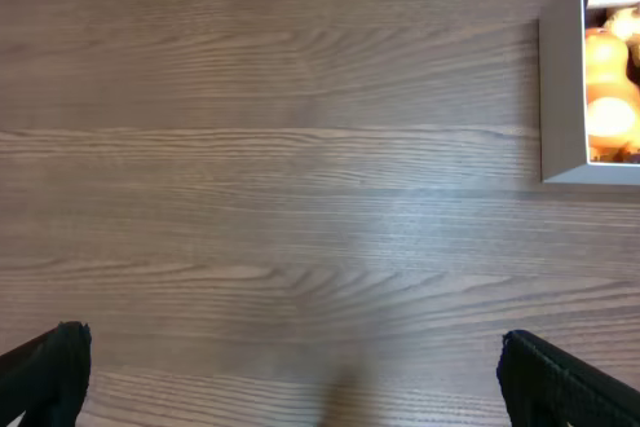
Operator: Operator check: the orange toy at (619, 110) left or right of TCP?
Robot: Easy: right.
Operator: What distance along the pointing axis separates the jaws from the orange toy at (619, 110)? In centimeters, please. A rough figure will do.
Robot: About 31 cm along the axis.
